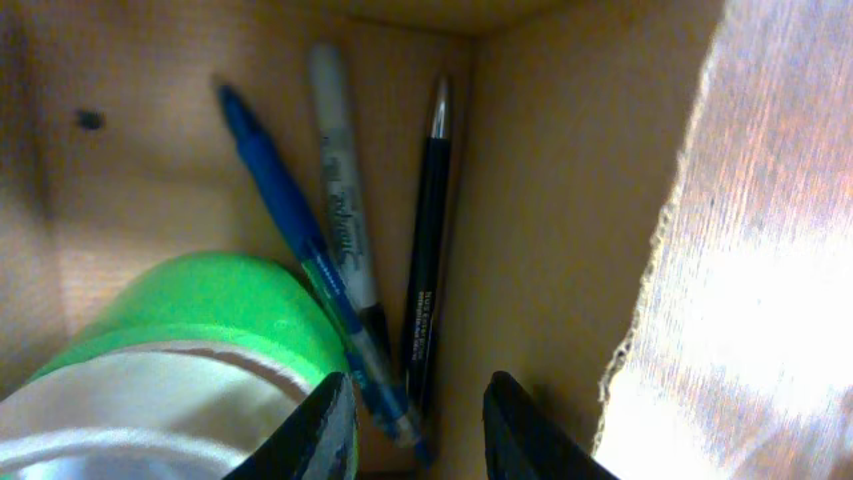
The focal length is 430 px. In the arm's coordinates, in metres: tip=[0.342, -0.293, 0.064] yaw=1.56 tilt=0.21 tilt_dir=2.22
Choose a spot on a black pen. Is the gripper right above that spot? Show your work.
Black pen: at (419, 327)
Spot straight below the gripper: (393, 268)
Error right in the image ≈ 0.009 m
Error up in the image ≈ -0.022 m
Image right, in the arm's axes = (cos(yaw), sin(yaw)) = (cos(1.56), sin(1.56)) = (0.011, 1.000)
Image up, in the arm's axes = (-sin(yaw), cos(yaw)) = (-1.000, 0.011)
Move = error right × image right + error up × image up = 0.009 × (0.011, 1.000) + (-0.022) × (-1.000, 0.011) = (0.022, 0.009) m
Goal = tip + move = (0.342, -0.293) + (0.022, 0.009) = (0.364, -0.284) m
Distance to move = √(0.022² + 0.009²) = 0.024 m
Lined up (within 0.02 m)? 0.024 ≥ 0.02, so no
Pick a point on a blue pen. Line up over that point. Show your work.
Blue pen: at (387, 402)
Spot straight below the gripper: (393, 268)
Error right in the image ≈ -0.004 m
Error up in the image ≈ -0.049 m
Image right, in the arm's axes = (cos(yaw), sin(yaw)) = (cos(1.56), sin(1.56)) = (0.011, 1.000)
Image up, in the arm's axes = (-sin(yaw), cos(yaw)) = (-1.000, 0.011)
Move = error right × image right + error up × image up = -0.004 × (0.011, 1.000) + (-0.049) × (-1.000, 0.011) = (0.049, -0.005) m
Goal = tip + move = (0.342, -0.293) + (0.049, -0.005) = (0.391, -0.298) m
Distance to move = √(0.049² + (-0.005)²) = 0.049 m
Lined up before moving (within 0.02 m)? 0.049 ≥ 0.02, so no
